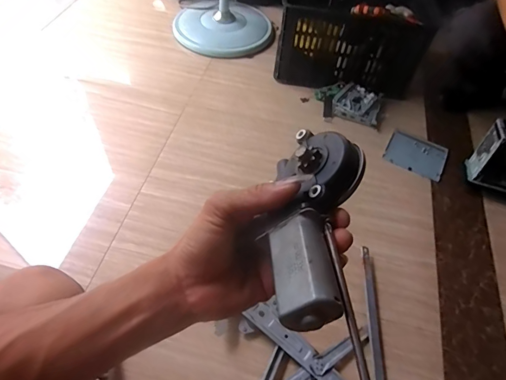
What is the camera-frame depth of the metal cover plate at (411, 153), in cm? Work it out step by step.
Opposite edges: (387, 144), (444, 167)
True span across the line of sight ≈ 19.9 cm
Apparent span = √((444 - 387)² + (167 - 144)²) = 61 px
Focal length ≈ 370 px
Depth = focal length · true span / apparent span = 370 · 19.9 / 61 = 120.7 cm
